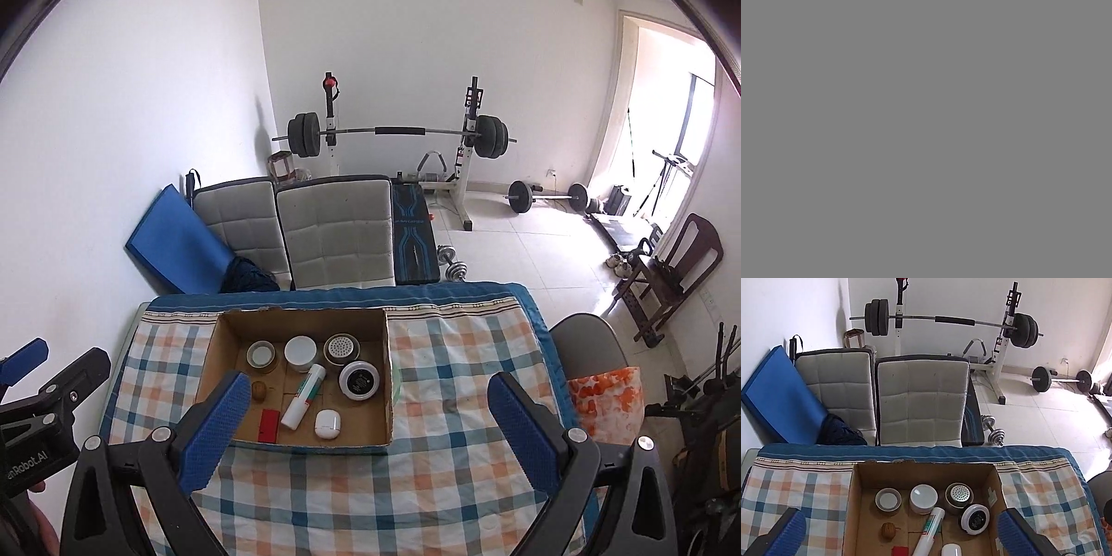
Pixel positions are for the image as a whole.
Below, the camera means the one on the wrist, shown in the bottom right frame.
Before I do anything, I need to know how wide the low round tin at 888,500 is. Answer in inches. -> 2.3 in.
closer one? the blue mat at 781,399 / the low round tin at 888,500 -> The low round tin.
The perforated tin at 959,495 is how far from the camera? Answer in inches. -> 18.9 in.
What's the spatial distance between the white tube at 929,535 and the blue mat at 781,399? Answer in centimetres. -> 65.7 cm.
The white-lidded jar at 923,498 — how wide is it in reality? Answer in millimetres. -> 60 mm.
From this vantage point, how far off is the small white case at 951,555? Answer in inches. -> 16.6 in.
